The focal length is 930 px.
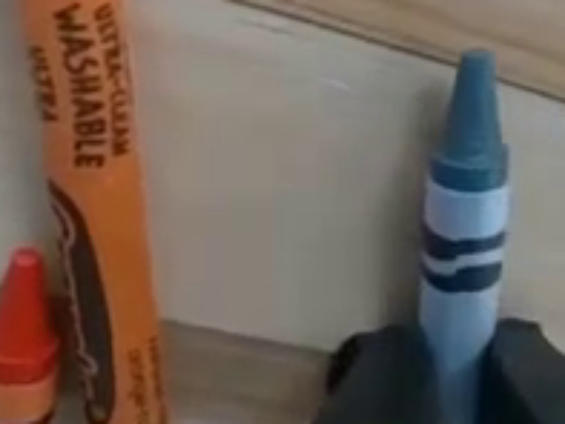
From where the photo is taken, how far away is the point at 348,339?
0.327ft

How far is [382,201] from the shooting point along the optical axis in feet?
0.302

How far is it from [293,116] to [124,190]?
0.017 metres

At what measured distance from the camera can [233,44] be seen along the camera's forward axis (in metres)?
0.083

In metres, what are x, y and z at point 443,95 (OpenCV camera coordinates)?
(0.015, -0.011, 0.087)

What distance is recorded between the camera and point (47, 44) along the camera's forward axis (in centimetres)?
7.6

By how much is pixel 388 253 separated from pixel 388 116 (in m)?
0.015

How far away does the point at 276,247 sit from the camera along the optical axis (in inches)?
3.68

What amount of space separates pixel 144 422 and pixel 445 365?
0.100ft

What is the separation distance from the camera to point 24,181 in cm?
8.8

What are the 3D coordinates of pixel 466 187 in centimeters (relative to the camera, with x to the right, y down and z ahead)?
(1.7, -0.2, 8.5)

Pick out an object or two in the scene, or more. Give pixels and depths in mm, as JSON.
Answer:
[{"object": "grey-blue crayon", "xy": [451, 230], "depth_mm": 87}]

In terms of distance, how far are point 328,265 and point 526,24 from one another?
3.1 centimetres

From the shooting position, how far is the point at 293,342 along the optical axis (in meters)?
0.099

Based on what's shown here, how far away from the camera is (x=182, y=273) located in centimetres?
9.4
